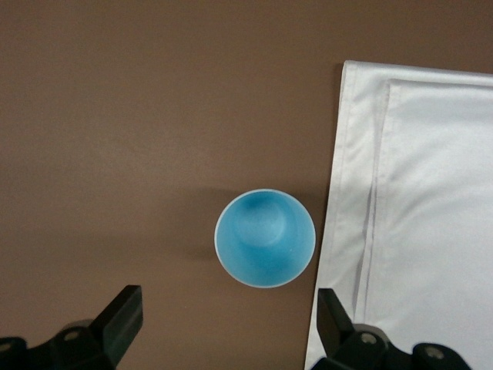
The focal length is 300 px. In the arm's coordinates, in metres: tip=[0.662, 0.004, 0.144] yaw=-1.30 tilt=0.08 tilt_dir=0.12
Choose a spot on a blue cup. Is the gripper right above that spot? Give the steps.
Blue cup: pixel (264, 237)
Going straight down, the gripper lands at: (235, 264)
Offset right in the picture ≈ 0.028 m
Offset up in the picture ≈ 0.010 m
Picture right, in the arm's axes = (cos(yaw), sin(yaw)) = (cos(-1.30), sin(-1.30)) = (0.267, -0.964)
Picture up, in the arm's axes = (-sin(yaw), cos(yaw)) = (0.964, 0.267)
Move = offset right × picture right + offset up × picture up = 0.028 × (0.267, -0.964) + 0.010 × (0.964, 0.267) = (0.017, -0.024) m
New position = tip + move = (0.662, 0.004) + (0.017, -0.024) = (0.679, -0.020) m
Length of the move = √(0.017² + (-0.024)²) = 0.029 m
Lined up (within 0.02 m)? 0.029 ≥ 0.02, so no
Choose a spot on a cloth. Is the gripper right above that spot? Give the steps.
Cloth: pixel (411, 173)
Going straight down, the gripper lands at: (235, 264)
Offset right in the picture ≈ 0.182 m
Offset up in the picture ≈ 0.072 m
Picture right, in the arm's axes = (cos(yaw), sin(yaw)) = (cos(-1.30), sin(-1.30)) = (0.267, -0.964)
Picture up, in the arm's axes = (-sin(yaw), cos(yaw)) = (0.964, 0.267)
Move = offset right × picture right + offset up × picture up = 0.182 × (0.267, -0.964) + 0.072 × (0.964, 0.267) = (0.118, -0.156) m
New position = tip + move = (0.662, 0.004) + (0.118, -0.156) = (0.780, -0.152) m
Length of the move = √(0.118² + (-0.156)²) = 0.196 m
Lined up (within 0.02 m)? 0.196 ≥ 0.02, so no
